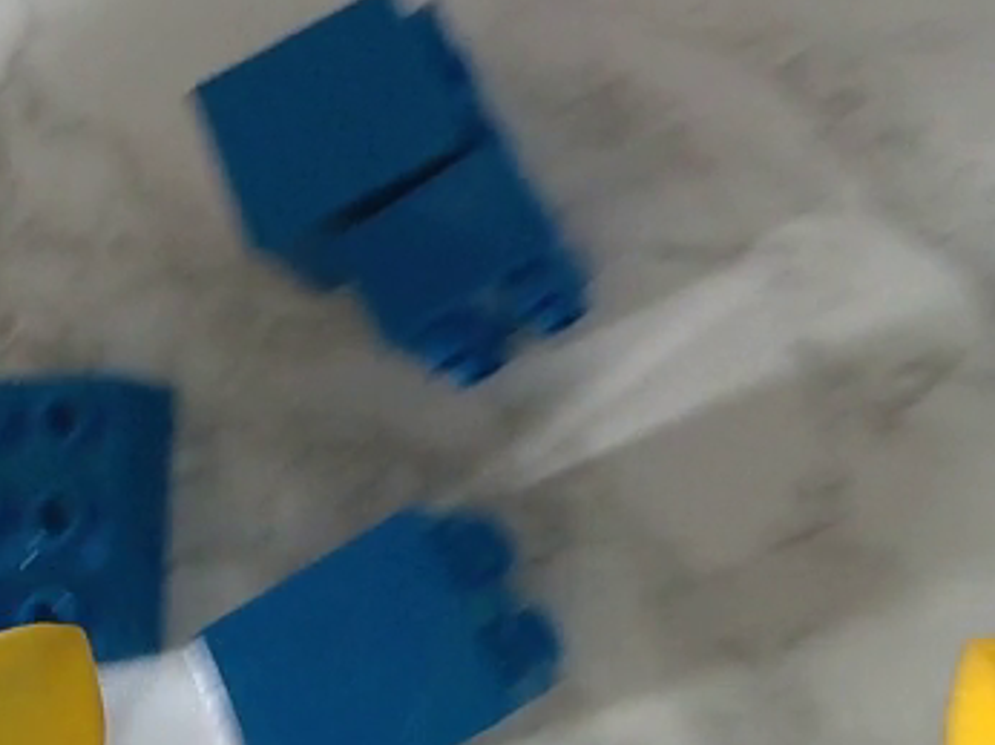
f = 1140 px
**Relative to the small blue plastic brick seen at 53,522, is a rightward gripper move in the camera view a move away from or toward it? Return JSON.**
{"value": "away from"}

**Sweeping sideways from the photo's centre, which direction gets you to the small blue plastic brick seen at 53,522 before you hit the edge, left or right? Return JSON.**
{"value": "left"}

